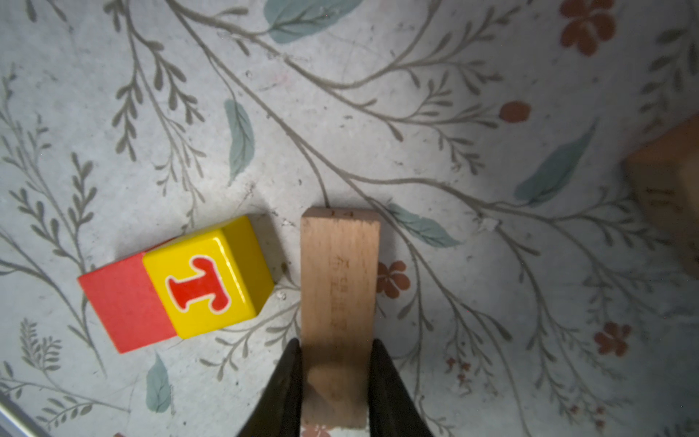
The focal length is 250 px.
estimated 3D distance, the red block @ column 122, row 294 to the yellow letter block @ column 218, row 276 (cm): 3.8
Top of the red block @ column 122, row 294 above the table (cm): 1.6
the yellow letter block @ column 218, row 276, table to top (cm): 1.9
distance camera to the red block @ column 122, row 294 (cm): 8.4
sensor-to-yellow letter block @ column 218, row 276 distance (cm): 7.6
